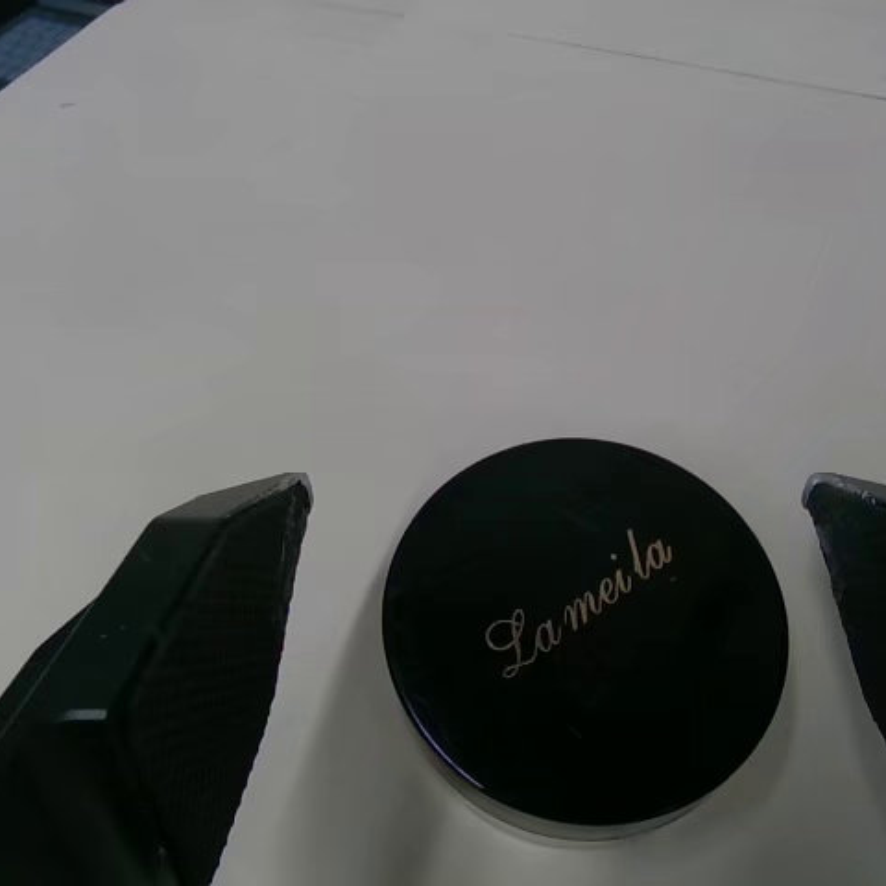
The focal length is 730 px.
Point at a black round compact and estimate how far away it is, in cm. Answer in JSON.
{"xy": [586, 626], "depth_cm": 9.5}
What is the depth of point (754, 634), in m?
0.10
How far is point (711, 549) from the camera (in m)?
0.10
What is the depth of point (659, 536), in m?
0.10
